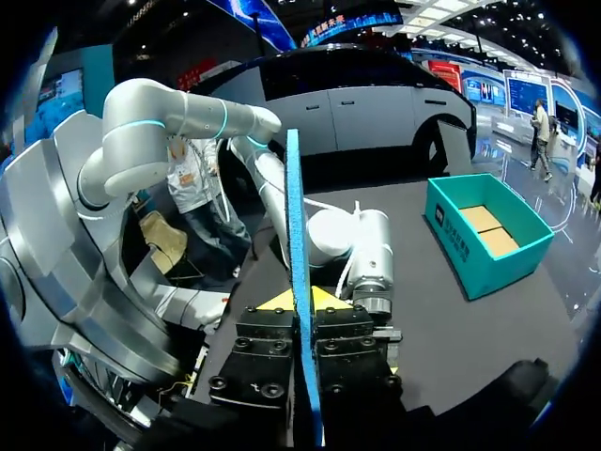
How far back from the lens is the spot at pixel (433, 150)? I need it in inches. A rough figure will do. The spot at pixel (433, 150) lies at roughly 88 in from the camera.
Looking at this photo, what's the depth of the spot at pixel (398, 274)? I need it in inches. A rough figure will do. The camera sees the spot at pixel (398, 274) at a depth of 18 in.
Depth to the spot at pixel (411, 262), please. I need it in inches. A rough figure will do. The z-distance from the camera to the spot at pixel (411, 262) is 18 in.
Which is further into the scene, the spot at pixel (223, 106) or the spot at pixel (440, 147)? For the spot at pixel (223, 106) versus the spot at pixel (440, 147), the deeper object is the spot at pixel (440, 147).
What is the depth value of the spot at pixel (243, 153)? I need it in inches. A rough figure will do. In this image, the depth of the spot at pixel (243, 153) is roughly 21 in.
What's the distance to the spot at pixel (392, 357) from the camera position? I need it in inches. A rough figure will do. The camera sees the spot at pixel (392, 357) at a depth of 10 in.
